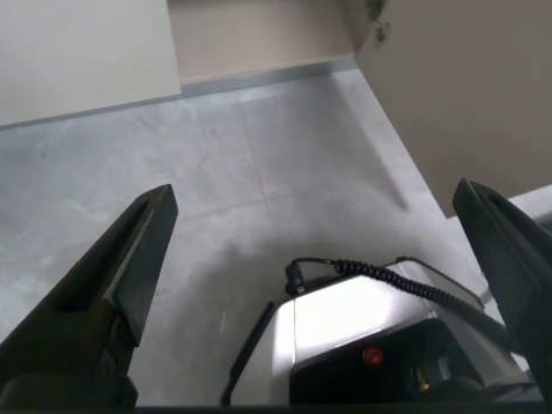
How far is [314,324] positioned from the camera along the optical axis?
552mm

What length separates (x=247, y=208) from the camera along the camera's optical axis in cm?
81.0

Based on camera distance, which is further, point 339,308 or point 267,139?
point 267,139

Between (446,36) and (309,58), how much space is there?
0.261 meters

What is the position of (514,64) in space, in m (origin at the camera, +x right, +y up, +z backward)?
(0.312, 0.188, -0.478)

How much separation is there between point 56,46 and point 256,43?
1.154 feet

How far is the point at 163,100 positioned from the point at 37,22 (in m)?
0.350

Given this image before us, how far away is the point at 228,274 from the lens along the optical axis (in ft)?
2.548

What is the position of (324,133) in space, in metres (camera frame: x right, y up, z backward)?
(0.112, 0.172, -0.876)

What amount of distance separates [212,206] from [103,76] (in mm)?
317

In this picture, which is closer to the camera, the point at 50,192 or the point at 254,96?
the point at 50,192

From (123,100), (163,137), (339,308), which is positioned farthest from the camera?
(163,137)

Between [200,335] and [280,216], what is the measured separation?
11.57 inches

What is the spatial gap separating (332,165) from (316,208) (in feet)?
0.362

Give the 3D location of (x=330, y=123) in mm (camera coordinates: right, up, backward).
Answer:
(126, 198, -883)

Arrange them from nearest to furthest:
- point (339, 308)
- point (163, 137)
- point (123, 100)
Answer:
point (339, 308) < point (123, 100) < point (163, 137)

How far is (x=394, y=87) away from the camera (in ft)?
2.356

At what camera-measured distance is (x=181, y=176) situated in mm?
797

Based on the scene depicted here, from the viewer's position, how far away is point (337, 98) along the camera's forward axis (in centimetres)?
89.6

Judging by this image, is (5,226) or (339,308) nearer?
(339,308)

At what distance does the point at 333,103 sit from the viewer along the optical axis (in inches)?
35.15

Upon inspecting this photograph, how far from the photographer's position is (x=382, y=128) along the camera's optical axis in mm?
901

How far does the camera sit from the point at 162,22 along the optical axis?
1.724ft
